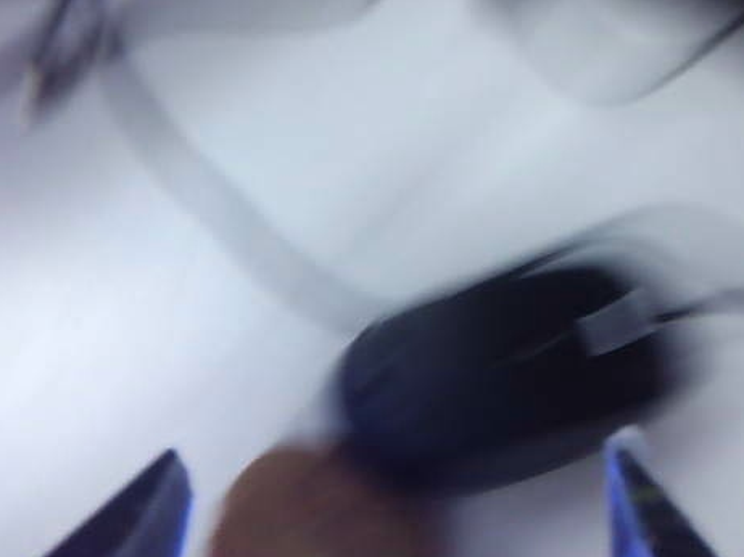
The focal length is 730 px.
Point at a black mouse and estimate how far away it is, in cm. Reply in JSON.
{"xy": [498, 380], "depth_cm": 23.1}
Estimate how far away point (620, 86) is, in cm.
30.5
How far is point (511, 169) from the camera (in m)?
0.30
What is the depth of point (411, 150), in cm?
30.4
